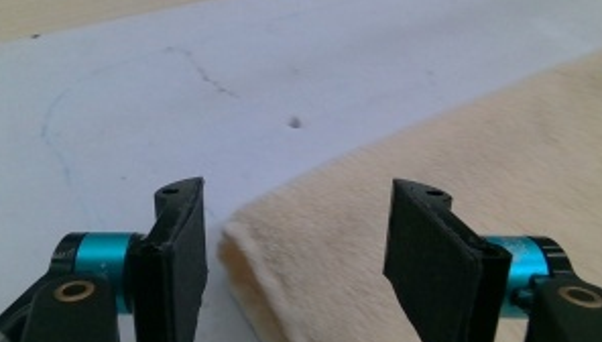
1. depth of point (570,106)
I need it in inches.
8.9 in
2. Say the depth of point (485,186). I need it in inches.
7.3 in
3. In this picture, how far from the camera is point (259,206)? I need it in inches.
5.9 in
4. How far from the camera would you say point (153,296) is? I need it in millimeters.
71 mm
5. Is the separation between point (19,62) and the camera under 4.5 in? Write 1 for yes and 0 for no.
0
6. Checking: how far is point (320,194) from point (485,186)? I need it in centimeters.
7.2 cm
